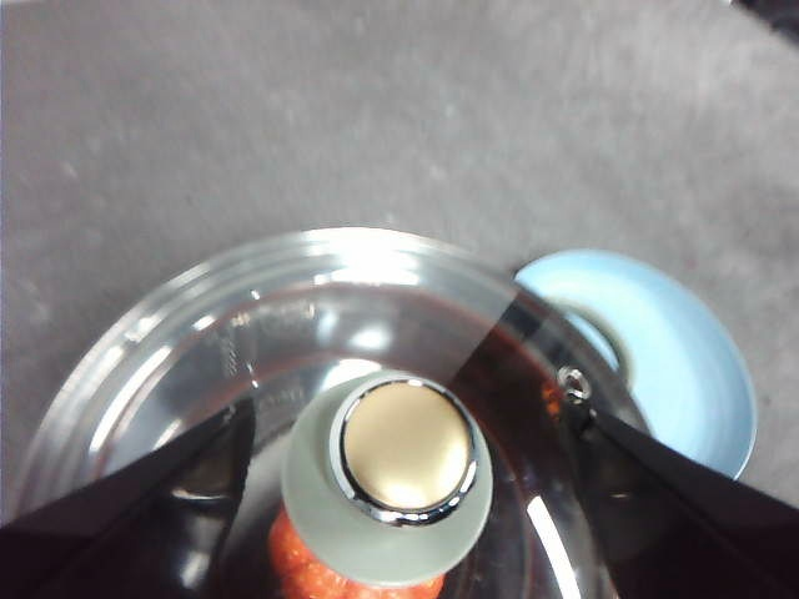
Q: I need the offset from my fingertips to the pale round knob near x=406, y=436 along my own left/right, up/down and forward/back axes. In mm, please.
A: left 1 / down 27 / forward 31
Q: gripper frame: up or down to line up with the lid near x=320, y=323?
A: down
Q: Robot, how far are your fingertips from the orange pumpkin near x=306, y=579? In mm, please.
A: 143
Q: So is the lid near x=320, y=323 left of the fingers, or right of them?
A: left
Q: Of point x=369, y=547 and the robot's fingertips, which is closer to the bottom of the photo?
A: point x=369, y=547
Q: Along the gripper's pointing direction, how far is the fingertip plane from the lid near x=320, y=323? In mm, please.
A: 149
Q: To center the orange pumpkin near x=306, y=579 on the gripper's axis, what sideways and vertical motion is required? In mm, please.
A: left 42 / down 120
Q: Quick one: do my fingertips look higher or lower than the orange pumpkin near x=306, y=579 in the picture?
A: higher
